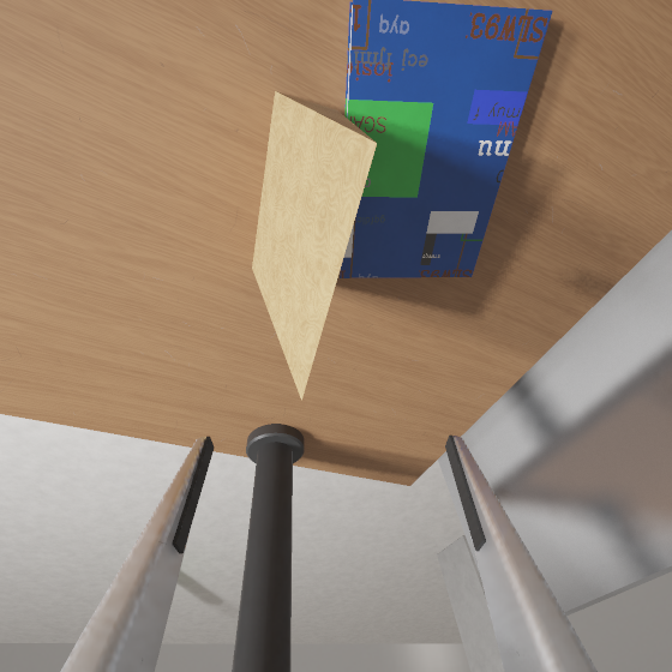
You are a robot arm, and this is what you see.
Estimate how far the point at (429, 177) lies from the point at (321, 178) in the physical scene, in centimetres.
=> 15.2 cm
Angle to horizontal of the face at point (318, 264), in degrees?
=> 74°
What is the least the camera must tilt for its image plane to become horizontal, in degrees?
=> 37°
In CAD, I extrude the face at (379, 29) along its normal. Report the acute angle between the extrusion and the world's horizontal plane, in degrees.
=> 90°
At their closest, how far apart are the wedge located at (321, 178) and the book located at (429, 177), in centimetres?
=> 0.7 cm
